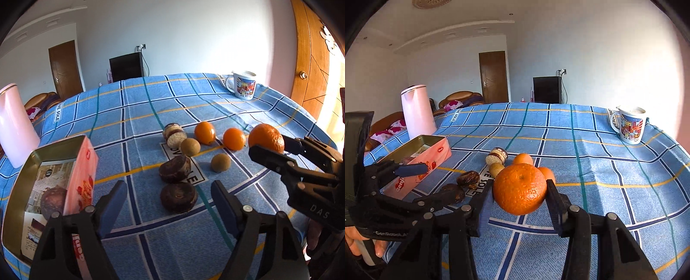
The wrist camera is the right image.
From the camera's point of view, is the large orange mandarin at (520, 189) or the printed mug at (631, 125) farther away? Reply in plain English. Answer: I'd go with the printed mug.
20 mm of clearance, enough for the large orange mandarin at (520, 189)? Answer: nope
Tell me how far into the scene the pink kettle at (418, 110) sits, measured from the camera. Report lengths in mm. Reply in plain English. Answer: 384 mm or so.
